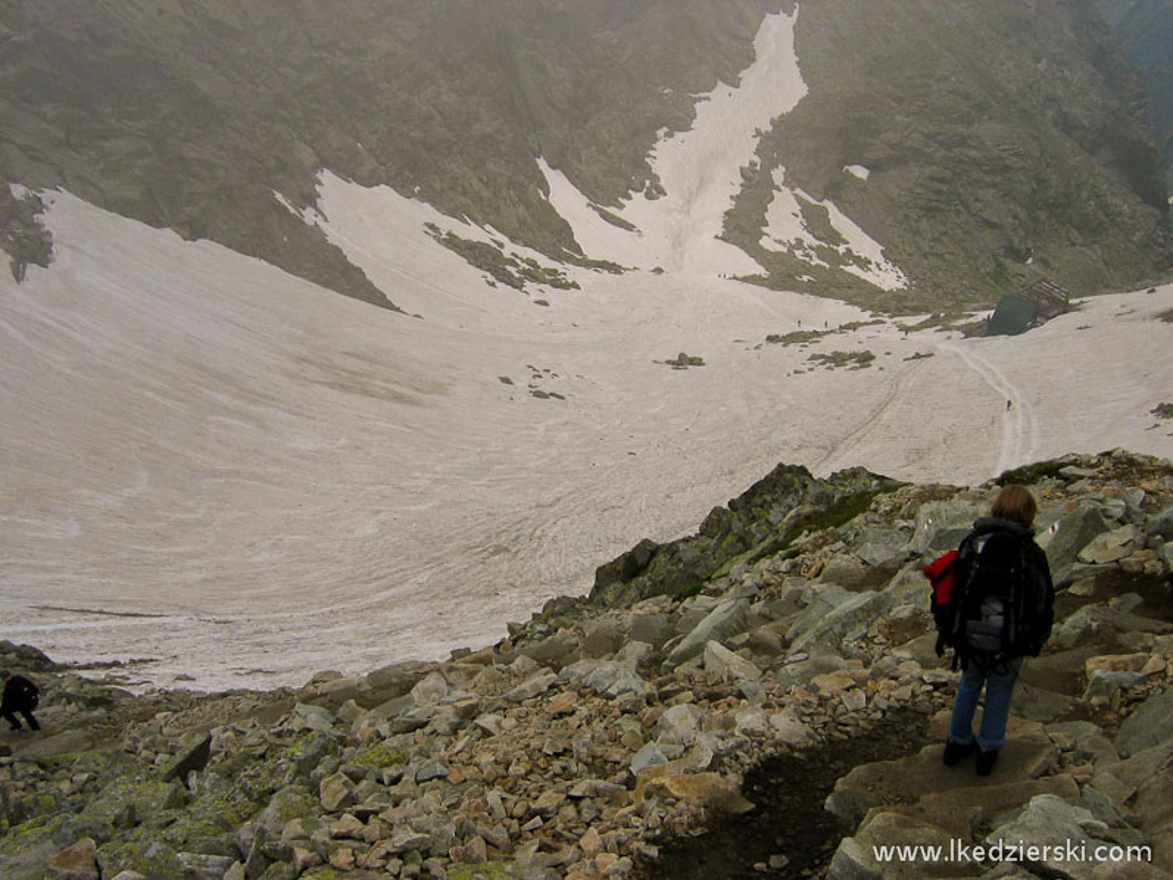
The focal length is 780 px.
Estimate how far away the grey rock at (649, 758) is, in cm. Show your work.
Edge pixels: (630, 770), (667, 756)
Actual span ≈ 38.4 cm
Span in the image = √((667 - 630)² + (770 - 756)²) = 40 px
Distance = focal length · actual span / span in the image = 780 · 38.4 / 40 = 748.8 cm
